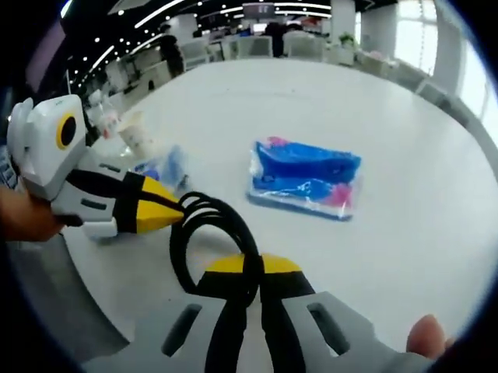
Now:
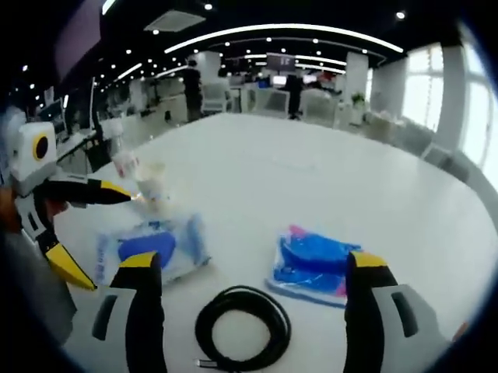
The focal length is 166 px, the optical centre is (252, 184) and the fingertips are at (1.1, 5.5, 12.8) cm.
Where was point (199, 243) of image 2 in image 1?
[178, 167]
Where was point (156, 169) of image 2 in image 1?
[135, 117]
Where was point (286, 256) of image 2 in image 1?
[265, 162]
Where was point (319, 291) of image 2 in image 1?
[307, 199]
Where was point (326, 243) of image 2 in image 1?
[310, 150]
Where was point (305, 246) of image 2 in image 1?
[285, 152]
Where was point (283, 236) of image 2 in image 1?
[259, 142]
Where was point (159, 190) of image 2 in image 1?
[140, 135]
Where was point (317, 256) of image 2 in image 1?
[300, 158]
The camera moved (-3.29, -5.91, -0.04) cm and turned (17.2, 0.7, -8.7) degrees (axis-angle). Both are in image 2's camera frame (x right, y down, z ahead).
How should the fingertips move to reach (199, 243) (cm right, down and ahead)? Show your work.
Match in image 1: (178, 167)
Lens distortion: too large to triangulate
Depth ≈ 20.7 cm
Right of the camera ≈ -7.1 cm
Down from the camera ≈ 8.0 cm
From the fingertips = (right, down, depth) − fingertips = (-7.1, 8.0, 20.7) − (1.1, 5.5, 12.8) = (-8.2, 2.5, 7.9) cm
Is that point where the fingertips would close? no
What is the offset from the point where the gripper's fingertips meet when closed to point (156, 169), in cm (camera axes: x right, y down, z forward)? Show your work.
Match in image 1: (135, 117)
Lens distortion: too large to triangulate
Depth ≈ 28.0 cm
Right of the camera ≈ -18.3 cm
Down from the camera ≈ -2.9 cm
From the fingertips = (right, down, depth) − fingertips = (-18.3, -2.9, 28.0) − (1.1, 5.5, 12.8) = (-19.4, -8.4, 15.2) cm
Is that point where the fingertips would close? no
